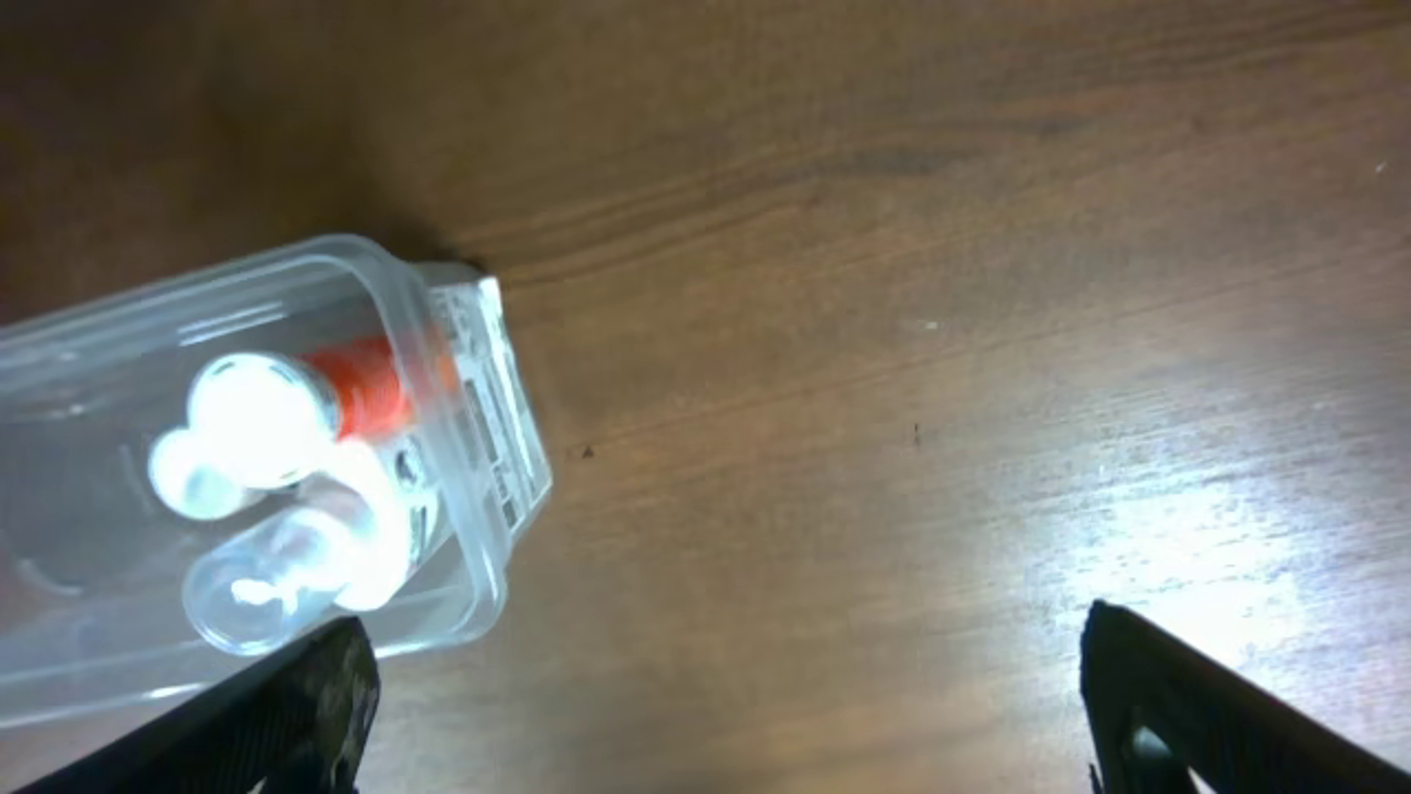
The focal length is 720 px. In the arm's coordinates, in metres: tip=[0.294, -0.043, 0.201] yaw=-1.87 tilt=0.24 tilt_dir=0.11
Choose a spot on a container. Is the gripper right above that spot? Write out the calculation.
Container: at (67, 488)
Where the gripper would land: (751, 375)
Error right in the image: about -0.336 m
Error up in the image: about -0.067 m
Image right, in the arm's axes = (cos(yaw), sin(yaw)) = (cos(-1.87), sin(-1.87)) = (-0.295, -0.956)
Image up, in the arm's axes = (-sin(yaw), cos(yaw)) = (0.956, -0.295)
Move = error right * image right + error up * image up = -0.336 * (-0.295, -0.956) + (-0.067) * (0.956, -0.295) = (0.035, 0.341) m
Target = tip + move = (0.294, -0.043) + (0.035, 0.341) = (0.329, 0.298) m
Length of the move = sqrt(0.035^2 + 0.341^2) = 0.343 m
Lined up (within 0.02 m)? 0.343 >= 0.02, so no
